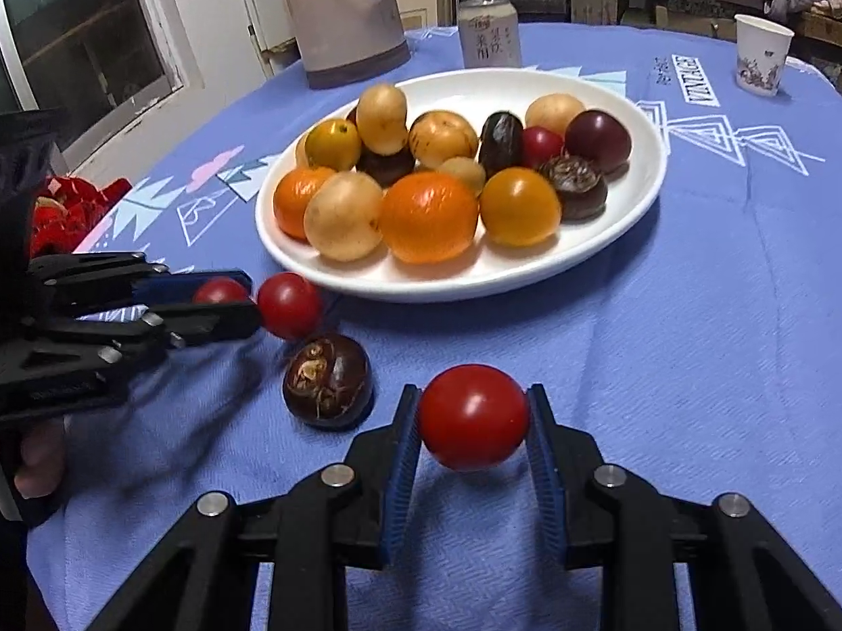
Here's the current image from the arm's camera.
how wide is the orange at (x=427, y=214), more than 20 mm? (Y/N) Y.
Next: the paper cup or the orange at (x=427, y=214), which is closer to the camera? The orange.
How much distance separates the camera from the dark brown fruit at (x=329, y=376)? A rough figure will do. Approximately 152 mm.
